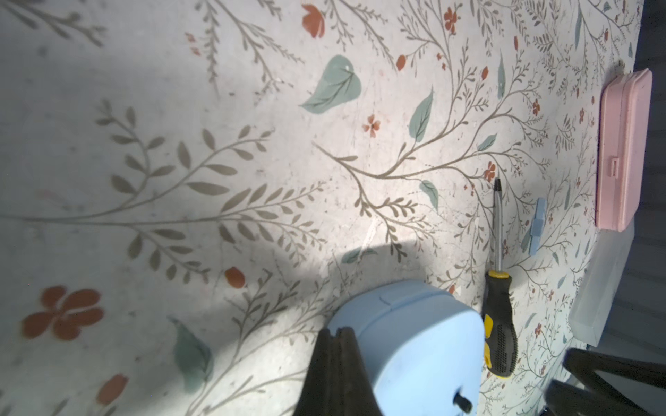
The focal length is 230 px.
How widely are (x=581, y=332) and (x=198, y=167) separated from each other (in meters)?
0.530

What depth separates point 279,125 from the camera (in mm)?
94

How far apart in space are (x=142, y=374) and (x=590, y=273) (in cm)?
54.3

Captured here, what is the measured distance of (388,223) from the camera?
13.3cm

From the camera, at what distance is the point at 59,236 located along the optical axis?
6.6cm

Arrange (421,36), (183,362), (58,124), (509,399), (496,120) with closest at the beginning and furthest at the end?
1. (58,124)
2. (183,362)
3. (421,36)
4. (496,120)
5. (509,399)

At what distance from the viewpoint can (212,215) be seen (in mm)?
85

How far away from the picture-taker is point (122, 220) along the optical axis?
7.2 centimetres

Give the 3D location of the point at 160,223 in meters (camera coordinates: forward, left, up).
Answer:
(0.078, 0.057, -0.005)

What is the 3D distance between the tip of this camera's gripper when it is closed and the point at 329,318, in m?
0.024

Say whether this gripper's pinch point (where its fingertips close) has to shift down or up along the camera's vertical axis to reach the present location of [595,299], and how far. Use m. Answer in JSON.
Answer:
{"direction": "down", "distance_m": 0.075}

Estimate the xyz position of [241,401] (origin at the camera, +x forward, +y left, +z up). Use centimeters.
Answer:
(10.0, 3.9, -7.8)

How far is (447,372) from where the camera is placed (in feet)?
0.364

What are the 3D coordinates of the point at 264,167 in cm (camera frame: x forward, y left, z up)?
(9.3, 2.7, 1.5)

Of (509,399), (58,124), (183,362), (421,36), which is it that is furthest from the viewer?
(509,399)

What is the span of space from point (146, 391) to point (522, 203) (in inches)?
11.42

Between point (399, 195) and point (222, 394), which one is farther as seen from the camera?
point (399, 195)

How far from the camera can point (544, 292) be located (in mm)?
280

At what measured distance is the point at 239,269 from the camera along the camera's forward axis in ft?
0.304

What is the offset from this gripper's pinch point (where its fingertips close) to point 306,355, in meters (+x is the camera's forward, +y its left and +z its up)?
(0.019, 0.012, -0.017)

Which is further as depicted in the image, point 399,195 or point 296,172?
point 399,195

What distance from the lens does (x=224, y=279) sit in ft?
0.296

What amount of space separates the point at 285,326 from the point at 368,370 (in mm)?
40

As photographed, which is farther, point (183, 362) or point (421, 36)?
point (421, 36)

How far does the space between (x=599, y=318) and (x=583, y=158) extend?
22.5 centimetres

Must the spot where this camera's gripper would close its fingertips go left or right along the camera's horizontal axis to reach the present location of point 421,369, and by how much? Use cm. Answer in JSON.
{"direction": "right", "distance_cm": 3.8}

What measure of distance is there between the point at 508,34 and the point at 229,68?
0.674 feet
